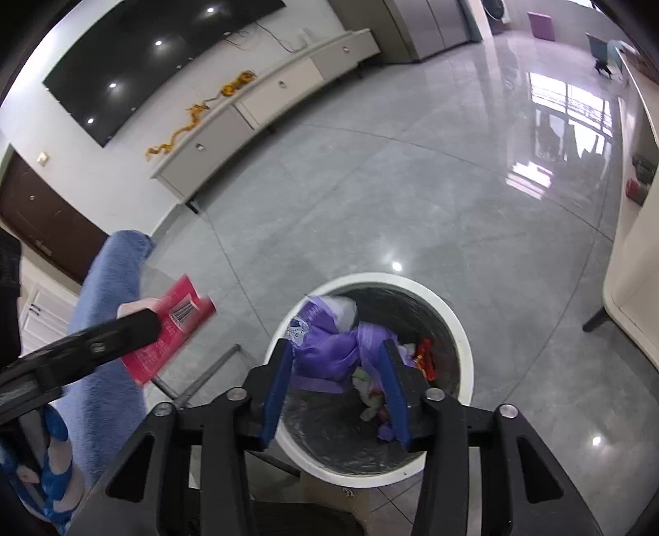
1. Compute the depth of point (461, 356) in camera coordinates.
Approx. 21.3 cm.
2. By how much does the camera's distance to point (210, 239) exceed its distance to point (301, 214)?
Approx. 25.6 cm.
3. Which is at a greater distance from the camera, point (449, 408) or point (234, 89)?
Point (234, 89).
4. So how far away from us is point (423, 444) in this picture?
Approx. 6.3 cm.
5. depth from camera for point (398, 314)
Approx. 34.9 cm.
